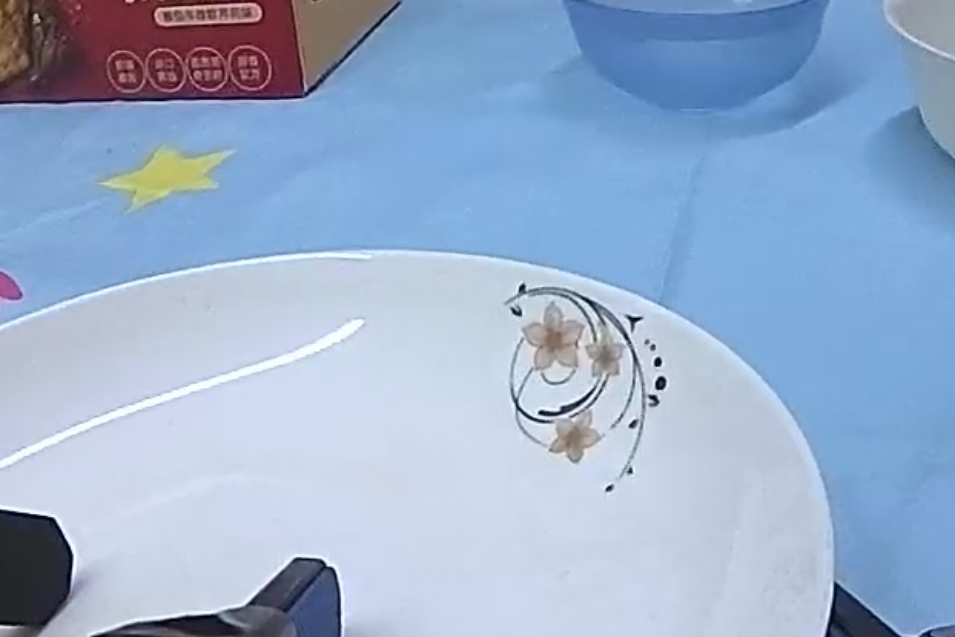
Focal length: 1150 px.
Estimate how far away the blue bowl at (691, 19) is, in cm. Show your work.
Actual size ≈ 8.5 cm
Opposite edges: (570, 26), (822, 26)
Size in pixels = 822 − 570 = 252 px
Depth = focal length × actual size / size in pixels = 1150 × 8.5 / 252 = 38.8 cm
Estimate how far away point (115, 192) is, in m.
0.374
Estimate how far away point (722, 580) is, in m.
0.139
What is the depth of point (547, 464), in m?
0.172
